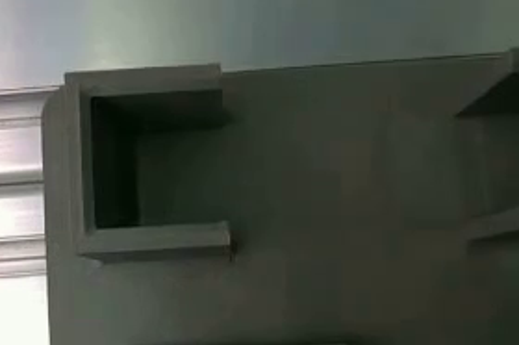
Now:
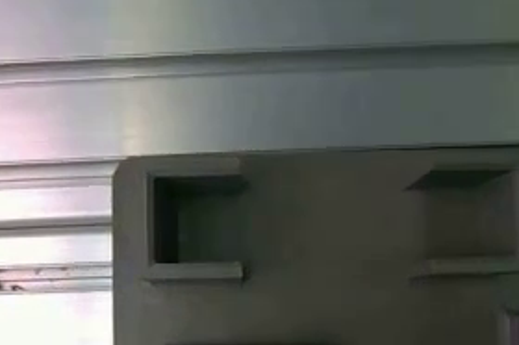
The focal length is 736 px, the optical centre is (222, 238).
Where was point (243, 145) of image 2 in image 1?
[228, 64]
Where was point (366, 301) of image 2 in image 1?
[409, 276]
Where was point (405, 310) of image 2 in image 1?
[464, 288]
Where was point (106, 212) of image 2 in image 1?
[39, 163]
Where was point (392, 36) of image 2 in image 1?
out of view
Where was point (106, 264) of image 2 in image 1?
[42, 237]
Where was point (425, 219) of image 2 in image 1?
[488, 158]
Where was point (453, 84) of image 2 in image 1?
out of view
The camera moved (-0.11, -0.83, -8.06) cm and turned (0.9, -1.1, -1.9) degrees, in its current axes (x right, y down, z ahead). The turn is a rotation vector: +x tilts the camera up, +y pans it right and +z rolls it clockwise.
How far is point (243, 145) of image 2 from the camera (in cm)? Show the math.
Same point in image 1: (228, 64)
Lens distortion: small
Without the rotation = (228, 64) rotated by (-0.9, 1.1, 1.9) degrees = (248, 77)
Parallax in y = 77 - 145 = -68 px
Pixels from centre = 77 - 238 = -161 px
Depth = (focal length * move down - pixels from centre * move ahead) / parallax = (736 * (-0.83) - (-161) * (-8.06)) / (-68) = (-610.88 - 1297.66) / (-68) = -1908.54 / (-68) = 28.1 cm
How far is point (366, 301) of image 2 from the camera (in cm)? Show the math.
Same point in image 1: (409, 276)
Lens distortion: small
Without the rotation = (409, 276) rotated by (-0.9, 1.1, 1.9) degrees = (423, 294)
Parallax in x = 423 - 366 = 57 px
Pixels from centre = 423 - 222 = 201 px
Depth = (focal length * move right - pixels from centre * move ahead) / parallax = (736 * (-0.11) - 201 * (-8.06)) / 57 = (-80.96 - (-1620.06)) / 57 = 1539.1 / 57 = 27.0 cm
